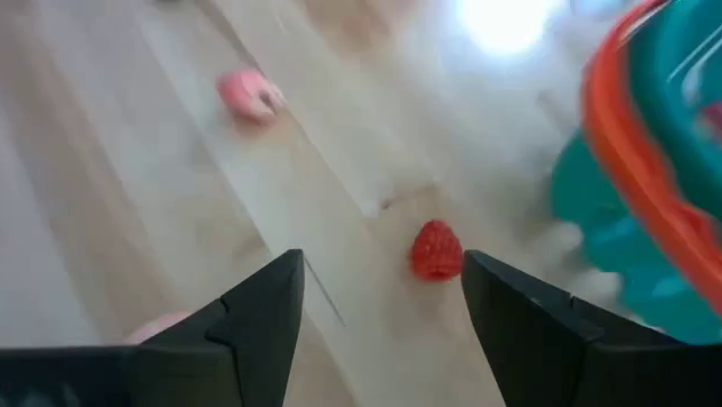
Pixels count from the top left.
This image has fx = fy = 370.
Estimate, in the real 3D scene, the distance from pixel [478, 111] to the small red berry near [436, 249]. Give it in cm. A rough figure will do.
It comes to 10 cm.
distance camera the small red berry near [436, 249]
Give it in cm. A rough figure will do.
Estimated at 16 cm.
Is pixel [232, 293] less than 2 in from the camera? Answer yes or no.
no
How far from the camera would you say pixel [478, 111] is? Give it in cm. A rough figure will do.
It's about 22 cm away.
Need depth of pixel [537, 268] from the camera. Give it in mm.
I'd estimate 183 mm.
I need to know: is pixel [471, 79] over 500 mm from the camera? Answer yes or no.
no
